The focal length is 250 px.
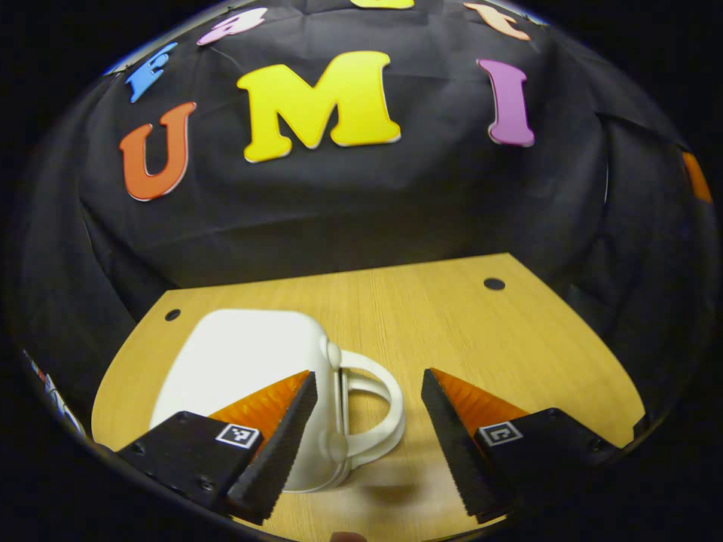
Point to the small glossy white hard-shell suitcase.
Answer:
(247, 376)

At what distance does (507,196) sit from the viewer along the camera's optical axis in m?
0.490

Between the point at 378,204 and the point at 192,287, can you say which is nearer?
the point at 378,204

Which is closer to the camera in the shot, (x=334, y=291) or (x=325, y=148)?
(x=325, y=148)

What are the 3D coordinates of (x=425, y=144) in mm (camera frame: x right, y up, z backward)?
(131, 300, -423)

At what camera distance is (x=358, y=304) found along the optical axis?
49.0 centimetres

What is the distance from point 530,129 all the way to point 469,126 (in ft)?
0.582

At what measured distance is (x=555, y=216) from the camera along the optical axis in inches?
20.03

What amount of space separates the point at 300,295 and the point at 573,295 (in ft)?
2.841

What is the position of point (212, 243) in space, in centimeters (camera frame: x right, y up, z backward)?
(-38.4, 8.0, -52.4)

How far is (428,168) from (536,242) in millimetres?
421

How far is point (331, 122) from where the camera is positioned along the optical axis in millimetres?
395

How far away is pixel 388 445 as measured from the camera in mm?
206

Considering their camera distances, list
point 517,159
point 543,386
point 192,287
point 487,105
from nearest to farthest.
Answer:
1. point 543,386
2. point 487,105
3. point 517,159
4. point 192,287

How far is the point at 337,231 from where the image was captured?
0.536 meters

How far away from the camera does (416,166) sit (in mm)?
452

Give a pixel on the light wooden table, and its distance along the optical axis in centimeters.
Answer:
(495,339), 36.0 centimeters

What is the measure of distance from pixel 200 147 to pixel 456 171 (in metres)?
0.597

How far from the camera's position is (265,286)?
57.3 cm
